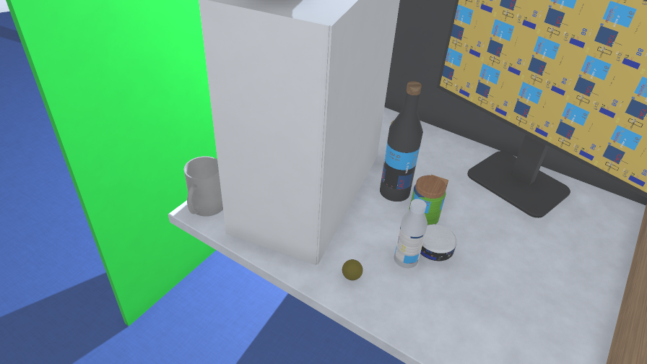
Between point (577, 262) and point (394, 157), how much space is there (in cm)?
46.1

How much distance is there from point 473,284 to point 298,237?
0.376 metres

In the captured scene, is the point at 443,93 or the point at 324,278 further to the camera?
the point at 443,93

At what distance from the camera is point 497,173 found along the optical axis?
1.305 meters

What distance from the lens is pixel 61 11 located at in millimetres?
1120

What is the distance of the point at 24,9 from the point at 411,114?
85.1 cm

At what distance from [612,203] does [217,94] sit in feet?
3.307

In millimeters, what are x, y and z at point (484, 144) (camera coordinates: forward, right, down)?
(1418, 459, -108)

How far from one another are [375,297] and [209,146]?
979 mm

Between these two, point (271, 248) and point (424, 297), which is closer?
point (424, 297)

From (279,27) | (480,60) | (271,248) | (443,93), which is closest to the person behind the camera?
(279,27)

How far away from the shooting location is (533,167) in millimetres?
1242

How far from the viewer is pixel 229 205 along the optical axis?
104.8 centimetres

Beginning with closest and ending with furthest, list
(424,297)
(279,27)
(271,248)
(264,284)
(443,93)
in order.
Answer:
(279,27) < (424,297) < (271,248) < (443,93) < (264,284)

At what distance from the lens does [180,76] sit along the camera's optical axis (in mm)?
1506

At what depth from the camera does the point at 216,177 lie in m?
1.098

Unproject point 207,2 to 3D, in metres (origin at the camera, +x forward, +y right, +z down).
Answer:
(0.770, -0.179, -0.277)

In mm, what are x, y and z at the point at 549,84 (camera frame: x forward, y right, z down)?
(1113, 506, -217)

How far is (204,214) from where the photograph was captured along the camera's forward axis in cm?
114.6

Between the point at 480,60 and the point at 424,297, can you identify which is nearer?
the point at 424,297

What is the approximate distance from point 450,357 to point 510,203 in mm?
479

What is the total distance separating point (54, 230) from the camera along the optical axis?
2.110 meters

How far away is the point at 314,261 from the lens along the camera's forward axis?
1.049 m
